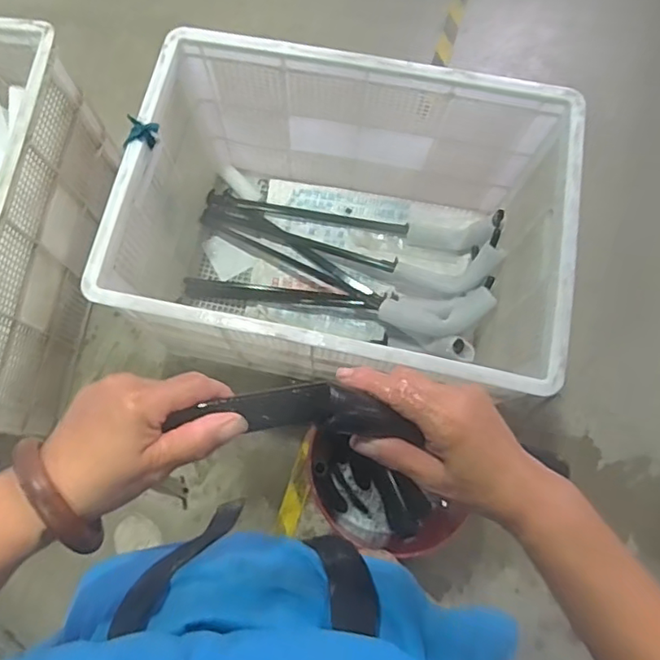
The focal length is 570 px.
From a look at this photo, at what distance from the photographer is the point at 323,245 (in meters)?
1.502

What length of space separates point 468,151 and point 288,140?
42.9 cm

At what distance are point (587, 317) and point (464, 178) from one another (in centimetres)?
53.3

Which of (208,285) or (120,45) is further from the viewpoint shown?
(120,45)

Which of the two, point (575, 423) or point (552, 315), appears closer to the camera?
point (552, 315)

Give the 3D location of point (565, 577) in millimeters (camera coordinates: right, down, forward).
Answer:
(147, 154, 384)

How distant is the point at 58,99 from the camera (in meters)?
1.182

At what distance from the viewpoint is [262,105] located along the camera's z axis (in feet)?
4.212

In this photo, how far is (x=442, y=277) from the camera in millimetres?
1439

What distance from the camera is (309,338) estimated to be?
950 millimetres

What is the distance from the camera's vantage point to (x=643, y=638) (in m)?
0.365

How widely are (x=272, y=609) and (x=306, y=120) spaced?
113.2 centimetres

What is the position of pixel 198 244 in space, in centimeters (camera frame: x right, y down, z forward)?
(-35.2, -23.0, 150.5)

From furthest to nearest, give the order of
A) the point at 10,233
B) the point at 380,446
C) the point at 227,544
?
the point at 10,233, the point at 227,544, the point at 380,446

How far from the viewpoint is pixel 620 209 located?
157.6 centimetres

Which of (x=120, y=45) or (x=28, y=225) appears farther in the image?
(x=120, y=45)

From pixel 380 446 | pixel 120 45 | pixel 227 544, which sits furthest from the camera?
pixel 120 45

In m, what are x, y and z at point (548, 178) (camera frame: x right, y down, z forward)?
(0.424, -0.297, 1.121)

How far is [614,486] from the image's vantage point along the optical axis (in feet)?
4.782

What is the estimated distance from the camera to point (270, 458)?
1.403 meters

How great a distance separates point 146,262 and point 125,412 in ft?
3.101

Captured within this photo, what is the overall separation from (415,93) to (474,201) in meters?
0.442

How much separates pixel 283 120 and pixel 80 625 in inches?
44.64
